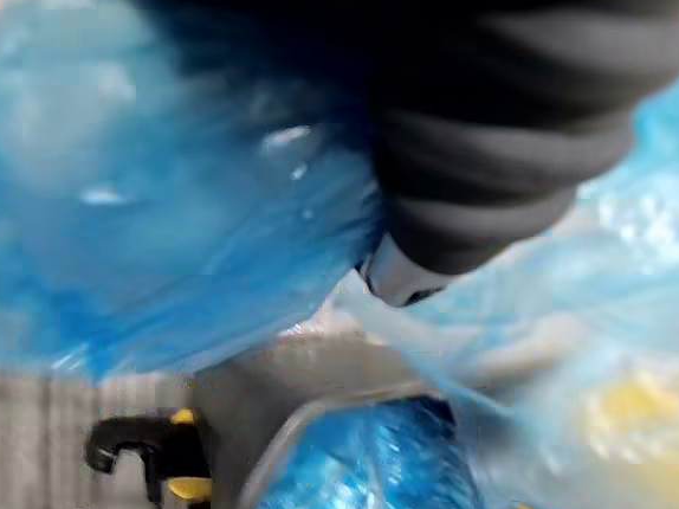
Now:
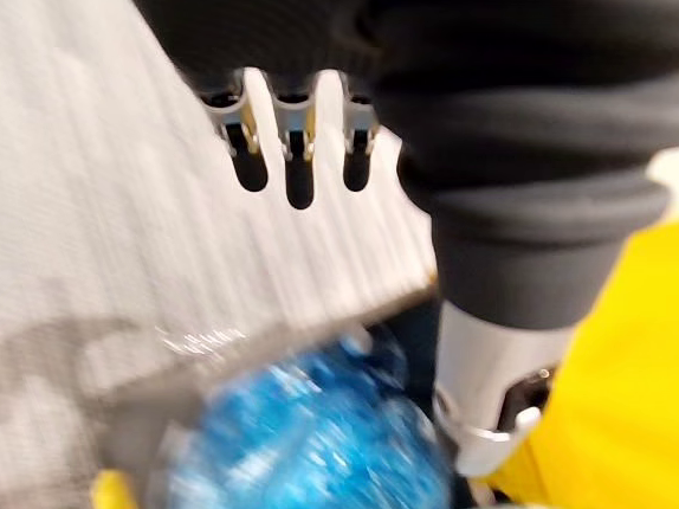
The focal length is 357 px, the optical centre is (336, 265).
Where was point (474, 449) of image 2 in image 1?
moved
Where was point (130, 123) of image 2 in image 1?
hidden
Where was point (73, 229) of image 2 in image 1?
hidden
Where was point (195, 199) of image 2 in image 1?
hidden
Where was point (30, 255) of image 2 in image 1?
hidden
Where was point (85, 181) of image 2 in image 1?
hidden
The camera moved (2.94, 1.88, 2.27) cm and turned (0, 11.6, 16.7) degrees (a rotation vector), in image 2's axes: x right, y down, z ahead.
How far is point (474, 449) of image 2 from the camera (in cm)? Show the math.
Match in image 1: it moved, so can't triangulate
Estimated depth ≈ 11.1 cm
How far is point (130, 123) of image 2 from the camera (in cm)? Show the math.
Match in image 1: hidden, so can't triangulate
Estimated depth ≈ 56.3 cm
